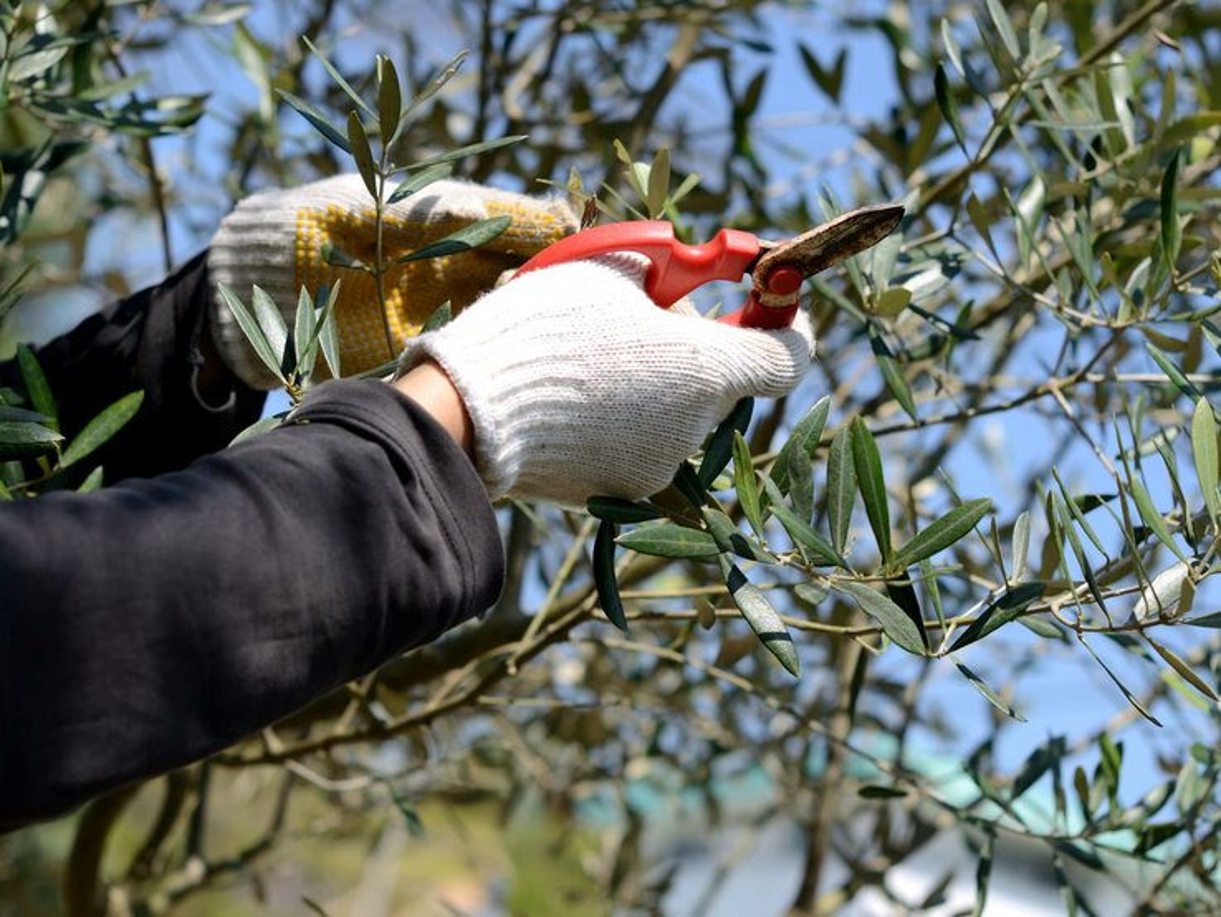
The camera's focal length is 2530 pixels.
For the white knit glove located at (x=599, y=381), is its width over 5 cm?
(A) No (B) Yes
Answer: B
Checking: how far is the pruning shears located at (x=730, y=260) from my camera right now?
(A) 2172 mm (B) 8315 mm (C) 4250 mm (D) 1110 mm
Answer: D
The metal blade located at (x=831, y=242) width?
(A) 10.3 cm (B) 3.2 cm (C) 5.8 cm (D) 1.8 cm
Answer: D
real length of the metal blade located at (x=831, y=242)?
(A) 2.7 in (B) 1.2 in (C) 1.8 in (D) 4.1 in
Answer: A
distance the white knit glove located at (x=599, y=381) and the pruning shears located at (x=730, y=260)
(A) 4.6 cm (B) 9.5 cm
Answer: B
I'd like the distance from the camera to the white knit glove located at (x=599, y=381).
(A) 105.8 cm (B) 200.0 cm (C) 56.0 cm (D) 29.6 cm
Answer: A
